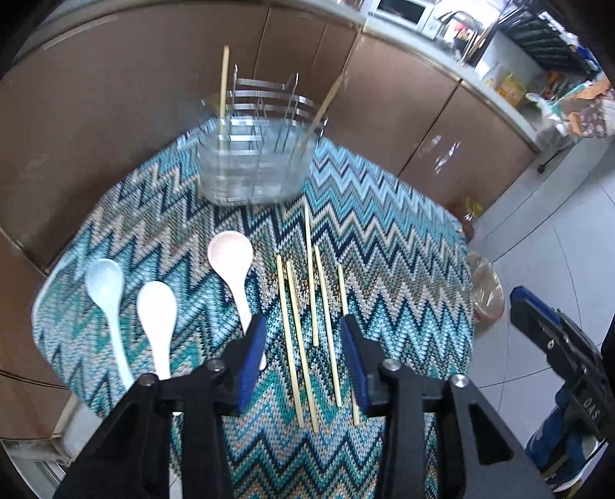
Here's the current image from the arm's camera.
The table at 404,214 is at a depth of 40.0 centimetres.
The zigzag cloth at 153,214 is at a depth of 26.4 centimetres.
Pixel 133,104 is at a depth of 22.4 centimetres.
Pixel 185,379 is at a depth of 6.9 centimetres.
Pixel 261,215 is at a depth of 31.0 centimetres.
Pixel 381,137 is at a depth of 94.0 centimetres.
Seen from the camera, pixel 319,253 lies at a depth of 30.4 centimetres.
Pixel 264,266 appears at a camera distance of 27.3 centimetres.
